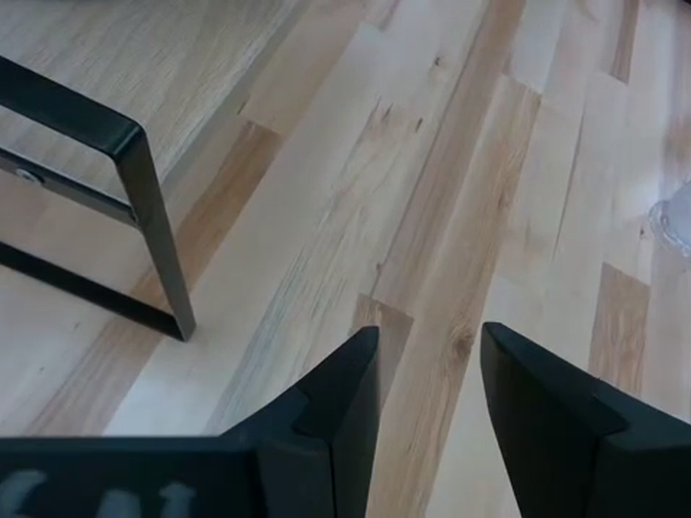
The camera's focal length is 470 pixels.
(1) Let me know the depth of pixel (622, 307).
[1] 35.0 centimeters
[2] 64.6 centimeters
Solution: 1
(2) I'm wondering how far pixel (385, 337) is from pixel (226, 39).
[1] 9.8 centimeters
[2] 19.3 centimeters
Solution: 2
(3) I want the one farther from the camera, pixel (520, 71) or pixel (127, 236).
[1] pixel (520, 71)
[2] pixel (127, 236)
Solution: 1
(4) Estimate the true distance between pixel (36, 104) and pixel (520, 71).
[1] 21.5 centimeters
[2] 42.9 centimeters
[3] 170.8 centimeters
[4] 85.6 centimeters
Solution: 2
